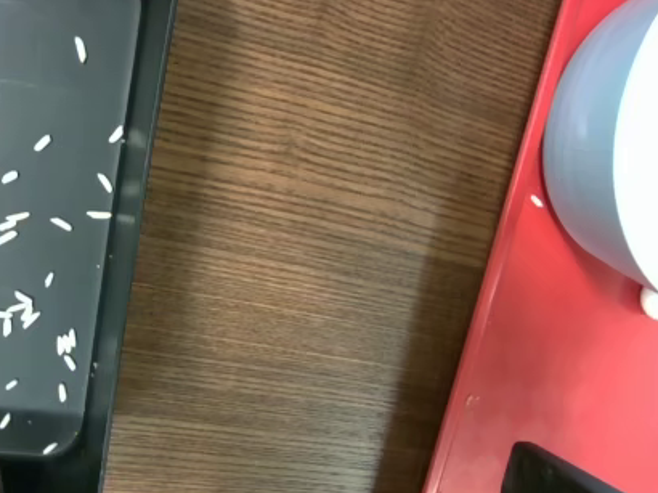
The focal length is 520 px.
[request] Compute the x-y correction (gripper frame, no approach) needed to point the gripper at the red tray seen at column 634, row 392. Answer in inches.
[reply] 7 to the right, then 3 down
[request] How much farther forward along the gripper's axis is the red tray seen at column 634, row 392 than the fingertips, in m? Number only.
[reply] 0.11
